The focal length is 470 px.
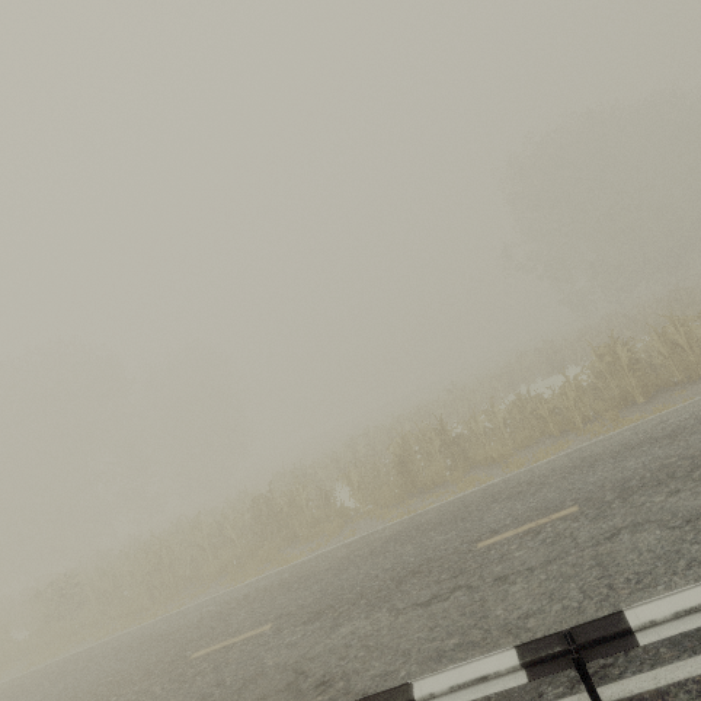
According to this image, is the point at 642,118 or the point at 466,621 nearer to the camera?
the point at 466,621

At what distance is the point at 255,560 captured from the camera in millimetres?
14501

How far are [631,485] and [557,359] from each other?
19.9m

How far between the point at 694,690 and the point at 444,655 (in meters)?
2.64

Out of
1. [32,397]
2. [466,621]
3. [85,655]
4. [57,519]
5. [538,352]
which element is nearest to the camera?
[466,621]

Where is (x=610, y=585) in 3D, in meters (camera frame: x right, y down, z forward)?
(3.01, 2.71, 5.14)

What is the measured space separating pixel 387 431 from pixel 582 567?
18075mm

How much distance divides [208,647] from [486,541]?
5683 mm

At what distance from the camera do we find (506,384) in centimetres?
2695

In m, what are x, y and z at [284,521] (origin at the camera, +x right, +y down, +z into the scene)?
(-2.27, 6.10, 16.90)

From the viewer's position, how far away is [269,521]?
16.0 m

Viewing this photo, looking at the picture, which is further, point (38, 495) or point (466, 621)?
point (38, 495)

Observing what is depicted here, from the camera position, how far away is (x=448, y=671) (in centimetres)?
407

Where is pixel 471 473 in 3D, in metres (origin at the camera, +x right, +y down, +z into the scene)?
(3.58, 3.59, 13.30)

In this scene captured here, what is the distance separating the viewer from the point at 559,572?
5845 mm

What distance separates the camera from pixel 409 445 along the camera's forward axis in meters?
14.7

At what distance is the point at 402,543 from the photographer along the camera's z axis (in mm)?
9661

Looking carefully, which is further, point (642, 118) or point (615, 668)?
point (642, 118)

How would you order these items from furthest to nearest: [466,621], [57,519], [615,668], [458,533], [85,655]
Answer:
[57,519] > [85,655] > [458,533] > [466,621] > [615,668]
